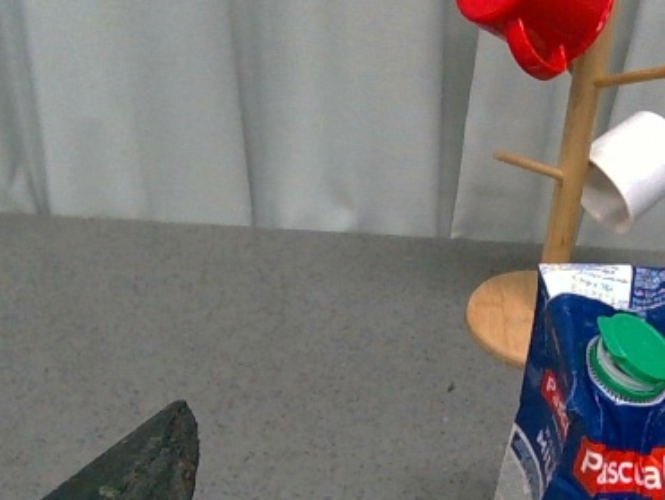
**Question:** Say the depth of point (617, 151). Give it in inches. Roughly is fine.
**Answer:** approximately 20 in

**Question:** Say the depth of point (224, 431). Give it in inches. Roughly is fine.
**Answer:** approximately 19 in

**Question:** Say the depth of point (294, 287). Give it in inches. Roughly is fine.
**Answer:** approximately 25 in

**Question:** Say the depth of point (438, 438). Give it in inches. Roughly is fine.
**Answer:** approximately 19 in

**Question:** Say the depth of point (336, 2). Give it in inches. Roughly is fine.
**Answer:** approximately 24 in

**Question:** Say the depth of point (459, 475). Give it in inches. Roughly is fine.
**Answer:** approximately 17 in

